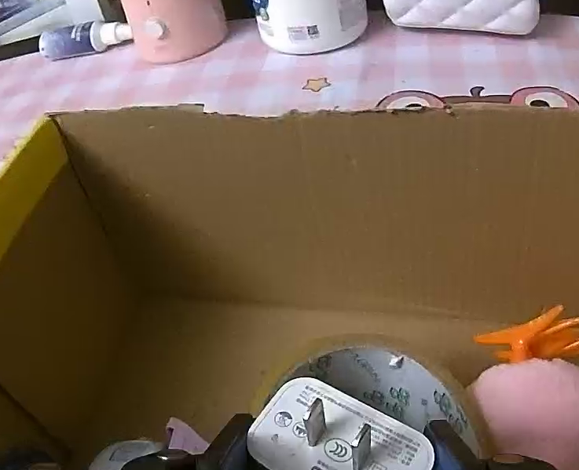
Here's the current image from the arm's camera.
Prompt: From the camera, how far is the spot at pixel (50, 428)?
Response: Its depth is about 9in.

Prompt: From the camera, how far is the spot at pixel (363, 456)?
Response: Its depth is about 4in.

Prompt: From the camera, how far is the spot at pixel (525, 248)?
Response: Its depth is about 8in.

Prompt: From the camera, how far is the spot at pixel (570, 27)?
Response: Its depth is about 18in.

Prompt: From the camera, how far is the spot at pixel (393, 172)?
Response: Its depth is about 8in.

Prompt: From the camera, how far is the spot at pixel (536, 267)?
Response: Its depth is about 8in.

